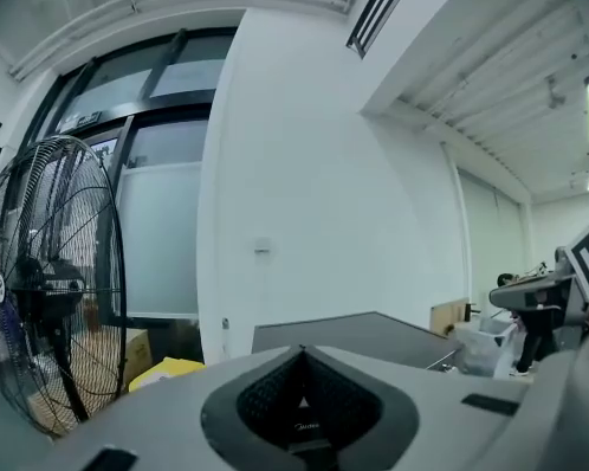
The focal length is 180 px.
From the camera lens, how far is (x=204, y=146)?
4.781 feet

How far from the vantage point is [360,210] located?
47.44 inches

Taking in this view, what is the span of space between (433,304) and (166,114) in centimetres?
303.6

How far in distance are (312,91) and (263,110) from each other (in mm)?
503

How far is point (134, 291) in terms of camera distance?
3.682ft

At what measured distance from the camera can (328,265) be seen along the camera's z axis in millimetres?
1089

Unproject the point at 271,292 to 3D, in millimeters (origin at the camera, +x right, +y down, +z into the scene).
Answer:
(-135, 331, 995)

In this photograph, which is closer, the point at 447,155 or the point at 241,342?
the point at 241,342

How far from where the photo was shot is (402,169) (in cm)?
137.4

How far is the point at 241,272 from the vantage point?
98.6 centimetres

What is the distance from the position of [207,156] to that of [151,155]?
2.763 feet

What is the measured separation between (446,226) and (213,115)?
7.112 feet

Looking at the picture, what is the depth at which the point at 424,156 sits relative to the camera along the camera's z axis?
149.2 centimetres

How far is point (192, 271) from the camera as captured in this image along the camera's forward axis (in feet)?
4.04

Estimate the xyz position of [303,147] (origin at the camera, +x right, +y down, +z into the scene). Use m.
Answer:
(0.059, -0.620, 1.205)

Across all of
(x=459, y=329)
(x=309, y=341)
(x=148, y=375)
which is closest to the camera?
(x=309, y=341)

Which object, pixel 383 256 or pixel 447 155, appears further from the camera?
pixel 447 155

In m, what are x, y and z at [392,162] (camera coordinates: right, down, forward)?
(0.810, -0.629, 1.359)

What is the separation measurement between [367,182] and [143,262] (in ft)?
6.01

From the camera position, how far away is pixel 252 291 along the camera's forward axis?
38.47 inches

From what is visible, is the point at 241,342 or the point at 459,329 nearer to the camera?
the point at 241,342

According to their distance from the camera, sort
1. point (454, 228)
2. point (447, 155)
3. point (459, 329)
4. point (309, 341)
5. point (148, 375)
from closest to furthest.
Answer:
point (309, 341) → point (148, 375) → point (459, 329) → point (454, 228) → point (447, 155)

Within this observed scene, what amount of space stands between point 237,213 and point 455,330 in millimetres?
1993
